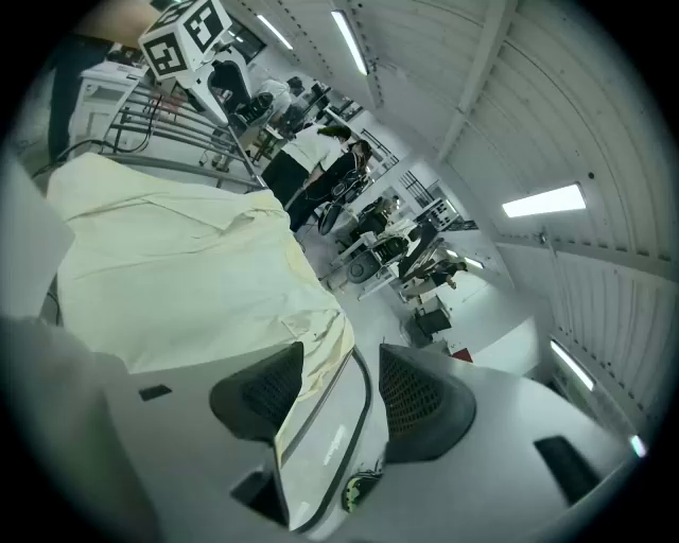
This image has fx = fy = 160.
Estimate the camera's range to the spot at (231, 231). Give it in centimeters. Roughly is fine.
30
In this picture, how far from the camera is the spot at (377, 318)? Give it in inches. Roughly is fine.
111
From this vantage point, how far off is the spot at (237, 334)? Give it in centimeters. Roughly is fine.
22
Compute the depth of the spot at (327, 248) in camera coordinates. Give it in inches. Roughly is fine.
119
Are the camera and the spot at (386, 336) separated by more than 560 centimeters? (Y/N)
N
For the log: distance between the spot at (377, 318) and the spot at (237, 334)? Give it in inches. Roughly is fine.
113
